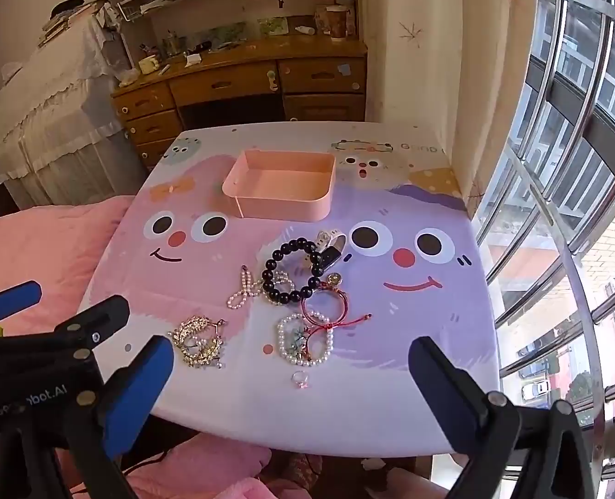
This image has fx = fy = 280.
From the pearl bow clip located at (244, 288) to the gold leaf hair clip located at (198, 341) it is 97 millimeters.
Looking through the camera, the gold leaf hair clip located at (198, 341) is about 340 millimeters away.
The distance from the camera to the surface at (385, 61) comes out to 533 millimeters.
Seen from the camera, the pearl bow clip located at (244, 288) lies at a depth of 378 millimeters.
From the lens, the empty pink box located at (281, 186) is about 502 millimeters away.
